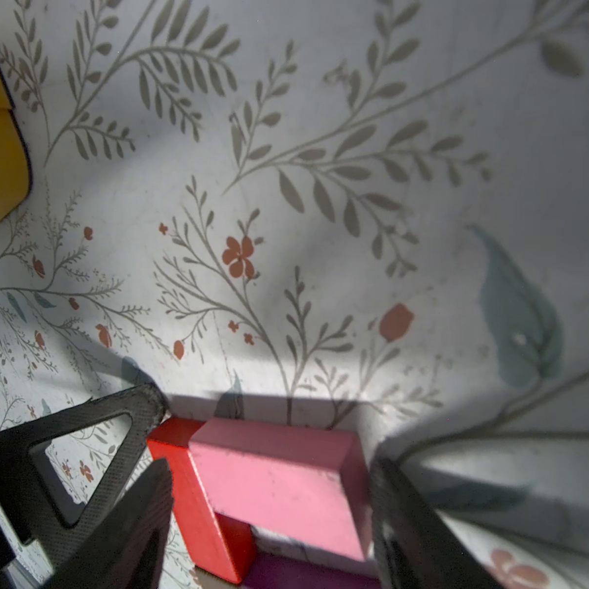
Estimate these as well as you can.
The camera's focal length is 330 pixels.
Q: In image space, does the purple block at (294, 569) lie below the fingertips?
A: yes
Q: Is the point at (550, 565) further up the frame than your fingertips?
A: no
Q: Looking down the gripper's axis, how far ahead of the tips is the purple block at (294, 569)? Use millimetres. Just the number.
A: 5
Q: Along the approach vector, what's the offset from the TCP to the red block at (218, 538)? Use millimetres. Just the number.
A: 12
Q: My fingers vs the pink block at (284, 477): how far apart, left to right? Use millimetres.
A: right 2
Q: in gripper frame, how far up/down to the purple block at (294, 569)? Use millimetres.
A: down 57
